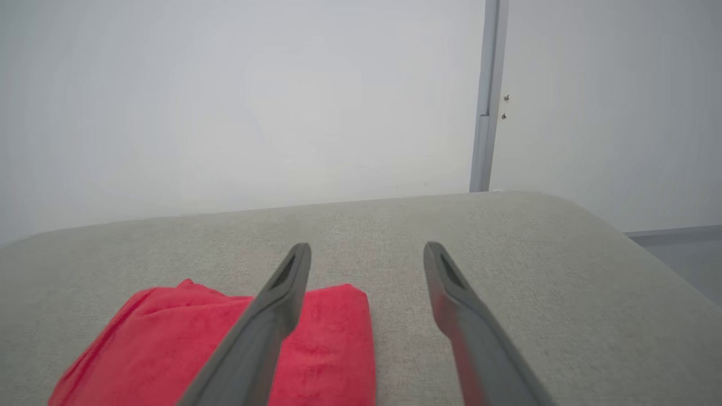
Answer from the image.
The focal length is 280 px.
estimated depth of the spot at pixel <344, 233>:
36.1cm
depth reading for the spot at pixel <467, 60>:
53.0cm
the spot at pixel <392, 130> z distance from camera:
59.4cm
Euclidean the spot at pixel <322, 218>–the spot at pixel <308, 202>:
27.7cm
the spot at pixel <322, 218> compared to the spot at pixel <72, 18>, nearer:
the spot at pixel <322, 218>
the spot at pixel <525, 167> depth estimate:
64.9cm
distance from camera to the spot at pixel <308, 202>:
67.2cm
